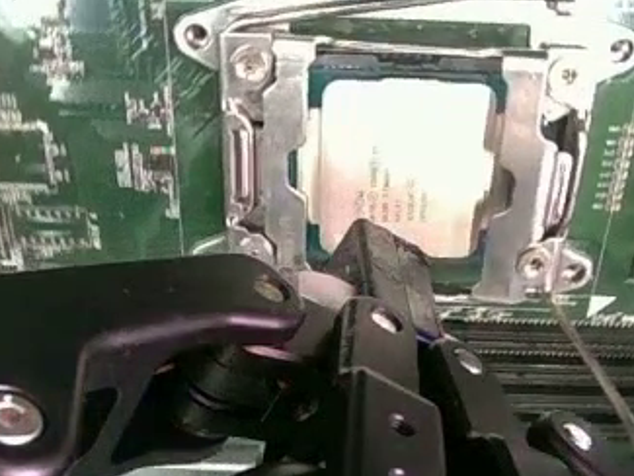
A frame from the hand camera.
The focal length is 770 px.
distance from the cpu @ <400, 168> to the surface at <96, 104> (millimetres)? Answer in a sentence.

My estimate is 73 mm.

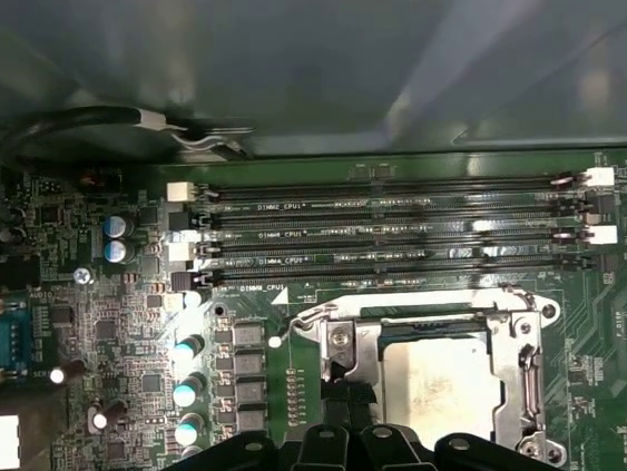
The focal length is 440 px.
distance from the cpu @ <444, 382> to the surface at <187, 372> (millimetres)? Answer in a sentence.

My estimate is 96 mm.

